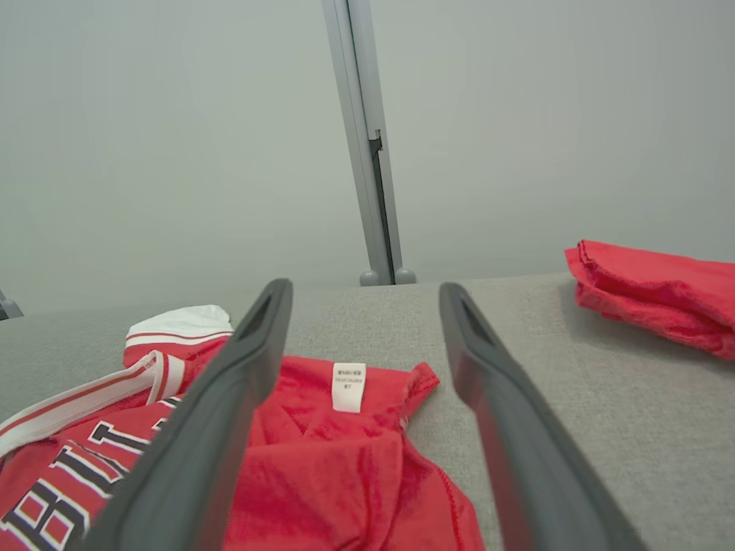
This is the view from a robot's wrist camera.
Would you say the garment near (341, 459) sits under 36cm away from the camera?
Yes
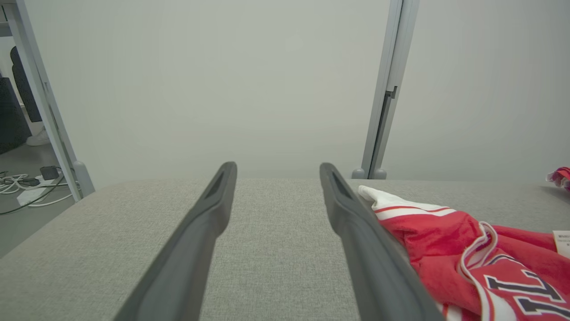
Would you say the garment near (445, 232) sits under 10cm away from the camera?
No
